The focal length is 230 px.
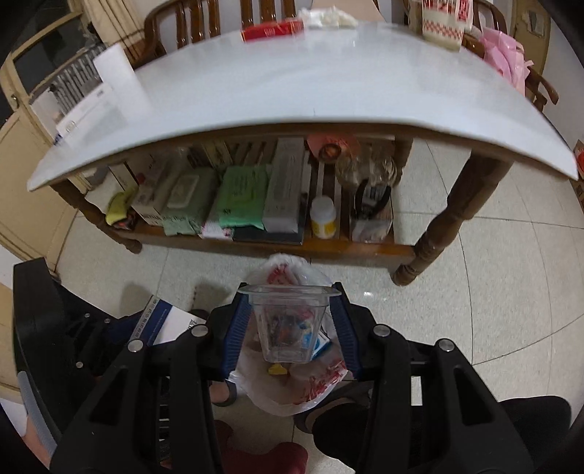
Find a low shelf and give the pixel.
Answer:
(273, 248)

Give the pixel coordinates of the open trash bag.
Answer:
[310, 382]

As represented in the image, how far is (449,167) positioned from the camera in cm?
72.7

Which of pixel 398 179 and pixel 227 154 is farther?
pixel 398 179

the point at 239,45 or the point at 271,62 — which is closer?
the point at 271,62

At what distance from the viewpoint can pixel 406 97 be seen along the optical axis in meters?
0.114

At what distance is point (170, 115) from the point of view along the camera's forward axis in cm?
14.9

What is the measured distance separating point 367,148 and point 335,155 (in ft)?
0.283

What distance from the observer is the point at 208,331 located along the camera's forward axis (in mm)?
72

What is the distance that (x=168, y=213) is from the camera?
460 millimetres

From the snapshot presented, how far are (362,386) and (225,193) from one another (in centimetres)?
53.8

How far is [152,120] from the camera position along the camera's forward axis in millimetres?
155

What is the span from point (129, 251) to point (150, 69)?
68.9 centimetres

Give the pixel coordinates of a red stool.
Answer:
(264,458)

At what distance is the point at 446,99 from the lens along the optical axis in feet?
0.363

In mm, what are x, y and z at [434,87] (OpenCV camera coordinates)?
(110, -114, 120)

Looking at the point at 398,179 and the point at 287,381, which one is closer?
the point at 287,381

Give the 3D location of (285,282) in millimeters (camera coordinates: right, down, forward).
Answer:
(-13, 97, 444)

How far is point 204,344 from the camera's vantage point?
67 millimetres

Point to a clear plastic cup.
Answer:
(288, 321)

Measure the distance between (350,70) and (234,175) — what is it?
398 millimetres

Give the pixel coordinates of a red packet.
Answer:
[272, 28]
